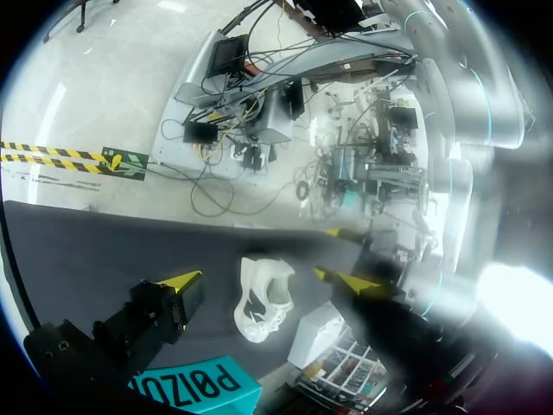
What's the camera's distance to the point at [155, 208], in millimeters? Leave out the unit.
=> 899
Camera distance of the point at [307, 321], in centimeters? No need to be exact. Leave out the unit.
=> 66
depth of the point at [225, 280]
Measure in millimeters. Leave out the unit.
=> 395
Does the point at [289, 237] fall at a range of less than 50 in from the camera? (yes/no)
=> Yes
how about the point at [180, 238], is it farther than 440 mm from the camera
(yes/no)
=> No
